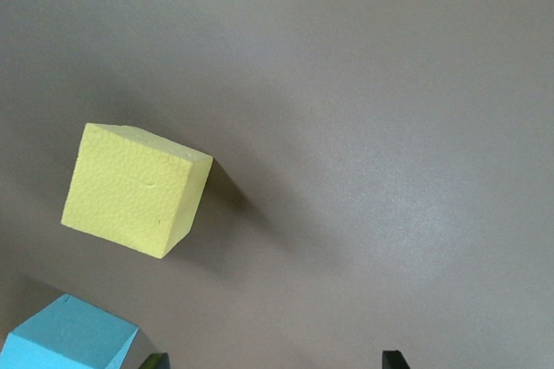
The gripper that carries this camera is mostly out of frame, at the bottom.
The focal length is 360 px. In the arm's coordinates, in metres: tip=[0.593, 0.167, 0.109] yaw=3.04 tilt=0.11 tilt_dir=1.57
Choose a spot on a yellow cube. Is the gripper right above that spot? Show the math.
Yellow cube: pixel (137, 184)
Where the gripper would land: (283, 270)
Offset right in the image: about -0.079 m
Offset up in the image: about 0.073 m
Image right, in the arm's axes = (cos(yaw), sin(yaw)) = (cos(3.04), sin(3.04)) = (-0.995, 0.101)
Image up, in the arm's axes = (-sin(yaw), cos(yaw)) = (-0.101, -0.995)
Move = offset right * image right + offset up * image up = -0.079 * (-0.995, 0.101) + 0.073 * (-0.101, -0.995) = (0.071, -0.081) m
New position = tip + move = (0.593, 0.167) + (0.071, -0.081) = (0.664, 0.086) m
Length of the move = sqrt(0.071^2 + (-0.081)^2) = 0.108 m
Lined up (within 0.02 m)? 0.108 >= 0.02, so no
